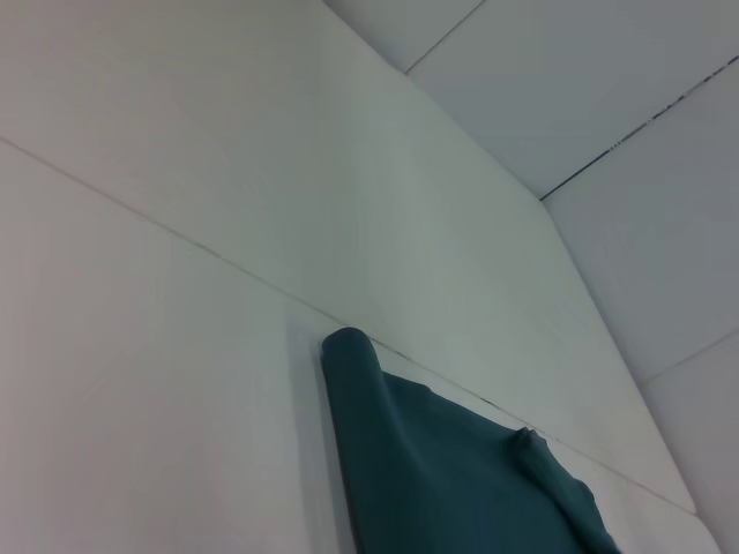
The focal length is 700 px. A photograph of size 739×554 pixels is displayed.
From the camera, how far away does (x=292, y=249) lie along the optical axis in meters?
0.472

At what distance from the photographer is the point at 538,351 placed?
74.5 centimetres

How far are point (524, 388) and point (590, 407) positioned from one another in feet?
0.520

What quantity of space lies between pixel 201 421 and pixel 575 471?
41.8 centimetres

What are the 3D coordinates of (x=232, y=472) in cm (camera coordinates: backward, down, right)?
(-31.6, 8.6, -5.8)

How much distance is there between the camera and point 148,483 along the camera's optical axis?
0.282 m

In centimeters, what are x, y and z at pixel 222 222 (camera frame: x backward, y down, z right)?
(-42.8, -3.6, -8.5)

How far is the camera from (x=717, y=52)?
1.056 meters

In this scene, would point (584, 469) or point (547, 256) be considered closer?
point (584, 469)

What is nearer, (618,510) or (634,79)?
(618,510)

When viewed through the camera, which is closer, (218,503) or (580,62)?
(218,503)

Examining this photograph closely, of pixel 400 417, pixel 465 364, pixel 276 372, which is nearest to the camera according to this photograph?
pixel 276 372

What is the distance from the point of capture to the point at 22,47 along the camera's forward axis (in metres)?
0.381

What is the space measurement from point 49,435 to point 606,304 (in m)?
0.946

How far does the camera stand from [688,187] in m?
1.040

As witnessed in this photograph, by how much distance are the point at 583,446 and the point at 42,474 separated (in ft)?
1.793

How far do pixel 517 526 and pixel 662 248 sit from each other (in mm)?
682

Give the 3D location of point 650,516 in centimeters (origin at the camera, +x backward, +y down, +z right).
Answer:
(-71.2, 23.6, 28.9)

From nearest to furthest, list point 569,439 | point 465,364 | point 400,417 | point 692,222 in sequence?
1. point 400,417
2. point 465,364
3. point 569,439
4. point 692,222

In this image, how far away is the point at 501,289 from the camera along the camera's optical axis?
771 millimetres

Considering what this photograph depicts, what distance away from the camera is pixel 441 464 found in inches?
17.97

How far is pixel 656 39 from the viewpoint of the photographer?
3.368 feet

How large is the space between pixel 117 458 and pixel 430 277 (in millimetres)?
393
